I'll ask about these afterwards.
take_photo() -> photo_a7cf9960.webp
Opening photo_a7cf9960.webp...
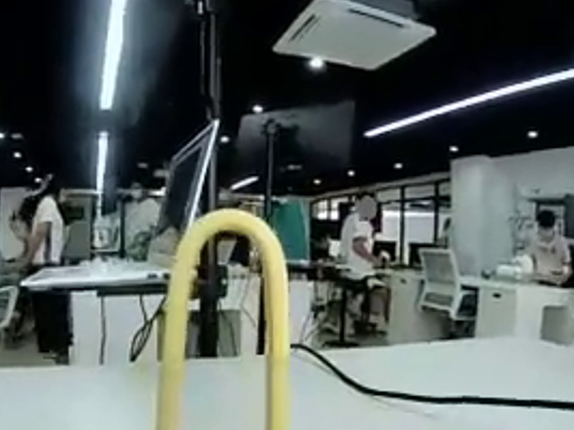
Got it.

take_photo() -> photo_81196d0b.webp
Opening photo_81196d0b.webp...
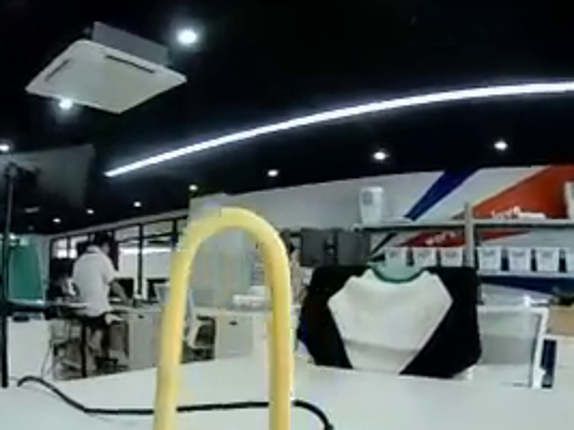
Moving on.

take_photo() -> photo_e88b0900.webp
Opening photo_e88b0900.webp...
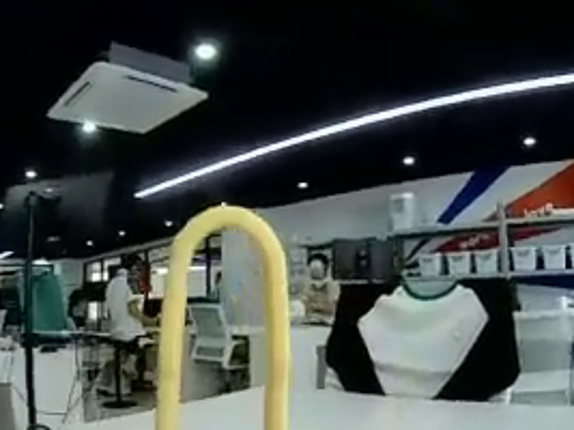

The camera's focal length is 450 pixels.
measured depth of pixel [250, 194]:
603 centimetres
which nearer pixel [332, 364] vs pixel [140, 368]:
Pixel [332, 364]
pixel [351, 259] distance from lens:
389 centimetres
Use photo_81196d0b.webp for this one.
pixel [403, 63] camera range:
360 centimetres
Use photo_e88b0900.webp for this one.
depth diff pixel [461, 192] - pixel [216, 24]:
218 centimetres
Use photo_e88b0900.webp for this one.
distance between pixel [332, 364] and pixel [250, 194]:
507 centimetres
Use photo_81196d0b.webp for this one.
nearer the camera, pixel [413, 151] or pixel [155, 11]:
Pixel [155, 11]
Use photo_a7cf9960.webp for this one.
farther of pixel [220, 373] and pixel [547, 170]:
Pixel [547, 170]
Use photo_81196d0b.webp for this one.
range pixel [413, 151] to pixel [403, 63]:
182 centimetres
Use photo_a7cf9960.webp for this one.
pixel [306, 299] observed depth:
203 centimetres
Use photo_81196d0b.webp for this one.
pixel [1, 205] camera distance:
172 centimetres
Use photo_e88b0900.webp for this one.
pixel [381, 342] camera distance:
101 centimetres
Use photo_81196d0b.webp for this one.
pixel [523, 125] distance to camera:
432 centimetres
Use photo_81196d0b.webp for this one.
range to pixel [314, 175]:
589 centimetres
